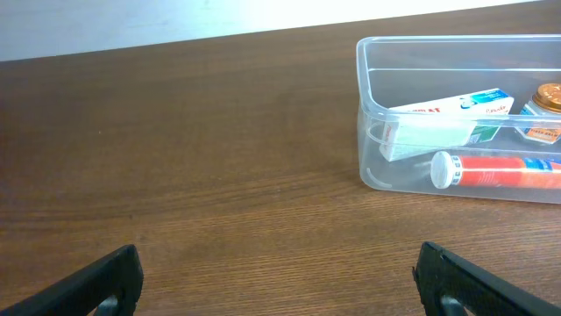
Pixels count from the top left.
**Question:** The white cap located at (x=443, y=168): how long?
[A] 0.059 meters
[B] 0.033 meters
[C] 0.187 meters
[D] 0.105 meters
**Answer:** B

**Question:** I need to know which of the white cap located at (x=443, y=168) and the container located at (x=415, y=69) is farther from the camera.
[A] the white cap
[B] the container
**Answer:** B

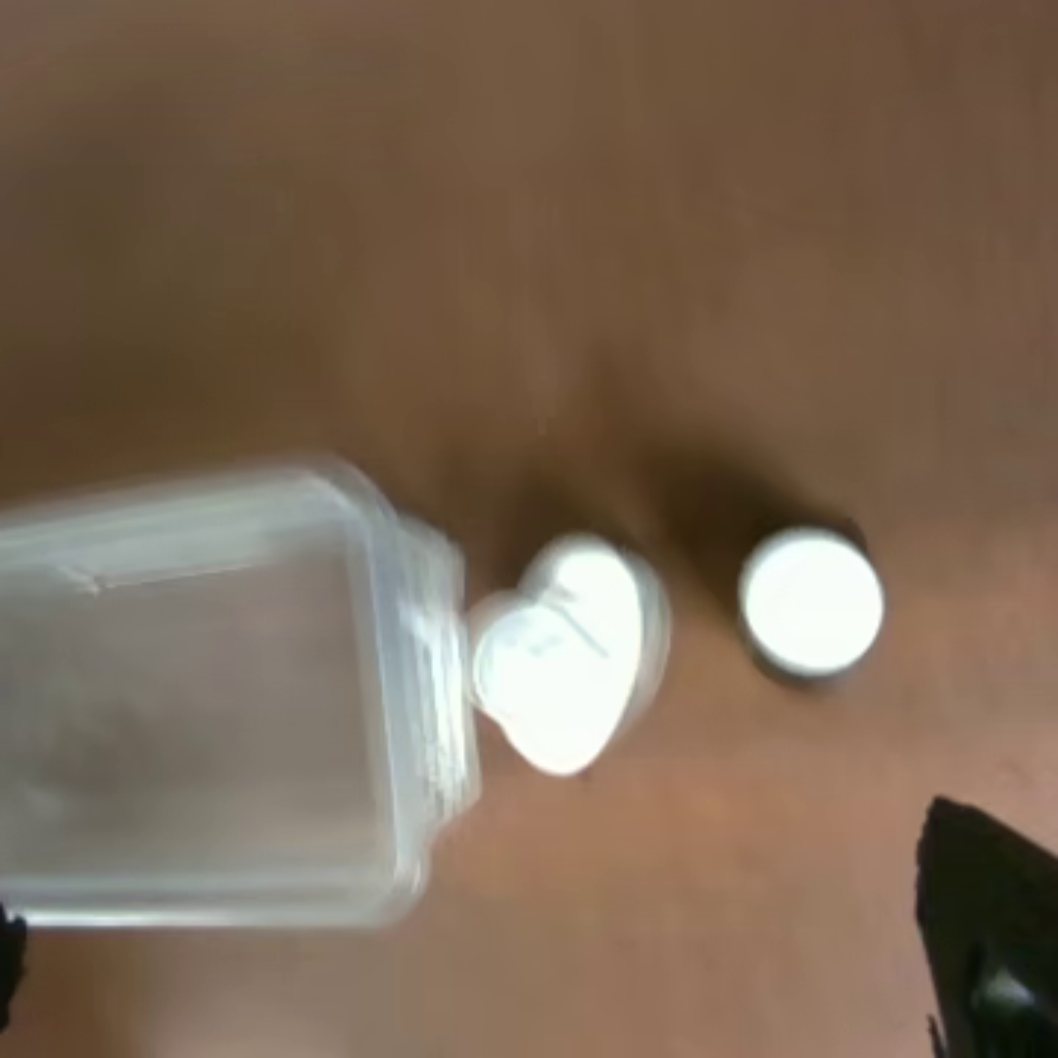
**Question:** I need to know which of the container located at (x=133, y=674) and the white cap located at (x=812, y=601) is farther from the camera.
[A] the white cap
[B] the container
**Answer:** B

